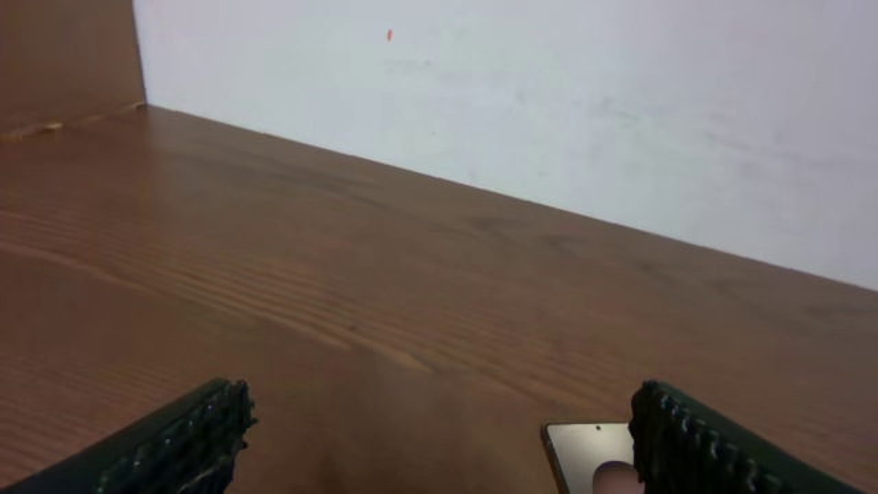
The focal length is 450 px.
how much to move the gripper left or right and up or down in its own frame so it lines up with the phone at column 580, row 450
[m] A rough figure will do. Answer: Move the gripper 0.09 m right and 0.16 m down.
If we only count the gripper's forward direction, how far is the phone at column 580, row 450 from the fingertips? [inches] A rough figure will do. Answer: Around 5 in forward.
